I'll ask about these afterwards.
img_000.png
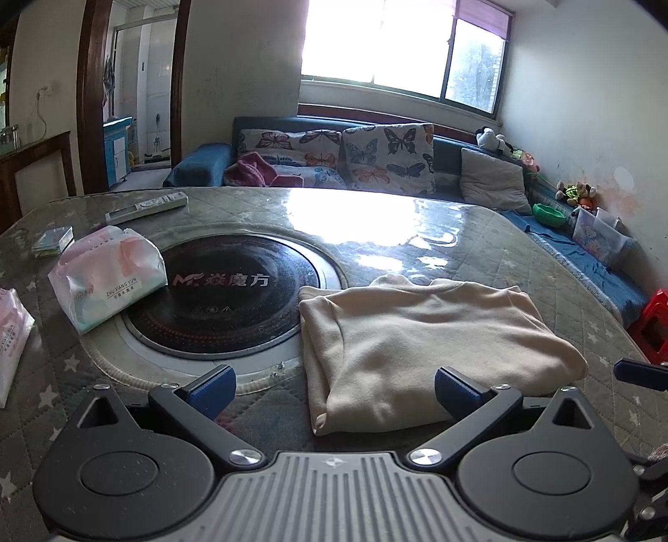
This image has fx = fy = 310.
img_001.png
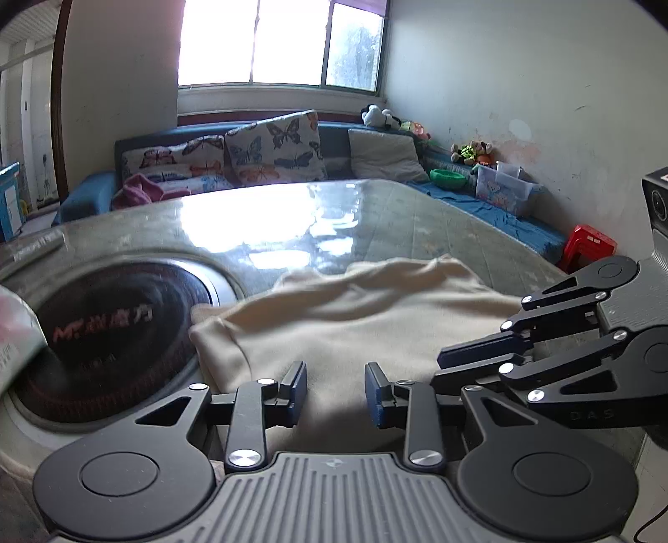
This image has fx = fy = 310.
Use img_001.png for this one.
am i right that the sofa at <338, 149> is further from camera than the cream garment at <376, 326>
yes
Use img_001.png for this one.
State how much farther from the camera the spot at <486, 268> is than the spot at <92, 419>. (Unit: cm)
22.8
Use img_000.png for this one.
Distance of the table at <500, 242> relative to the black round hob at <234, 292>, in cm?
49.3
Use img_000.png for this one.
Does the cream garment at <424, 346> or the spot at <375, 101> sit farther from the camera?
spot at <375, 101>
